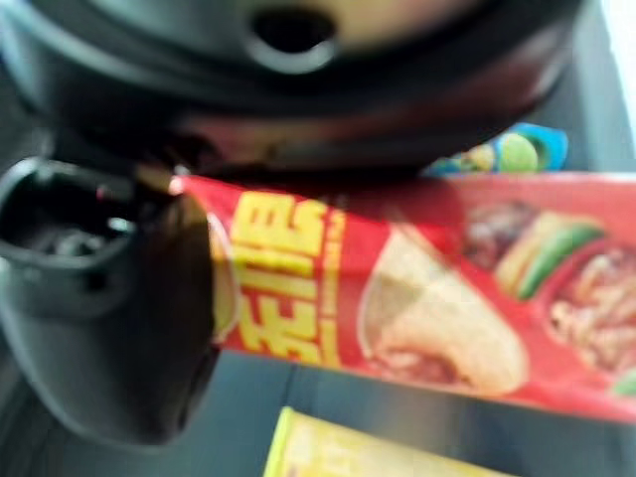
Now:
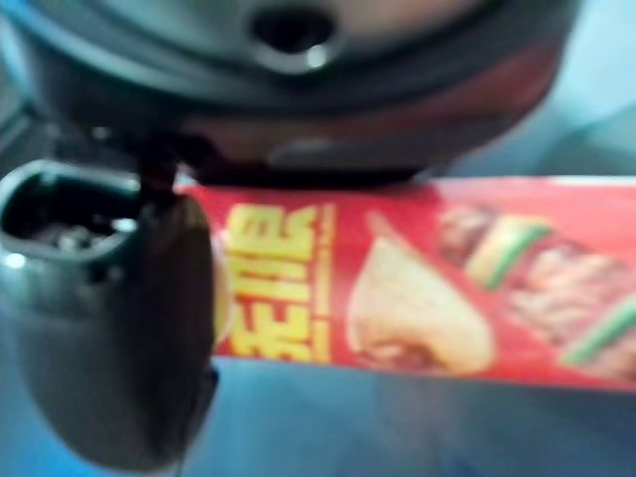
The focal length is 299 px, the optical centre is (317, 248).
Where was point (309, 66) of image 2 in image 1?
moved
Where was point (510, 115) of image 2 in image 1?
on the gripper
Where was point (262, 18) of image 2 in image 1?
on the gripper
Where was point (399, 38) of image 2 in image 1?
on the gripper
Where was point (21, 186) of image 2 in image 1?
on the gripper
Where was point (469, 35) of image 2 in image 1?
on the gripper
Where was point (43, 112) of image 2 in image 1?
on the gripper
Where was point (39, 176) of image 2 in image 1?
on the gripper
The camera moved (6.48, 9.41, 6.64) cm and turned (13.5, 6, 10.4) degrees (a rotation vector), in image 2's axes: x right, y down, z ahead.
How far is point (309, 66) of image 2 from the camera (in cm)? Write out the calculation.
In image 1: it moved, so can't triangulate
Depth ≈ 5.2 cm
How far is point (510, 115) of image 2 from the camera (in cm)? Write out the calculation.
In image 1: it moves with the camera, so can't triangulate
Depth ≈ 5.7 cm
